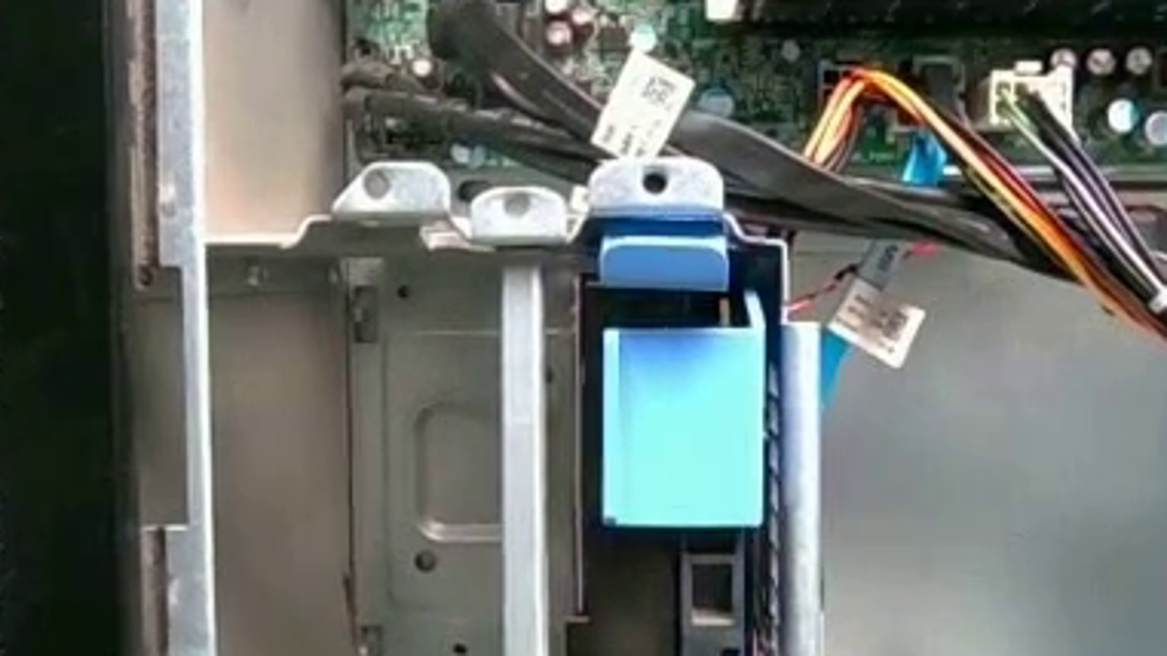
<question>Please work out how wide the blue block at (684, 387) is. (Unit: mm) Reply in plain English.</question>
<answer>Something like 21 millimeters.</answer>
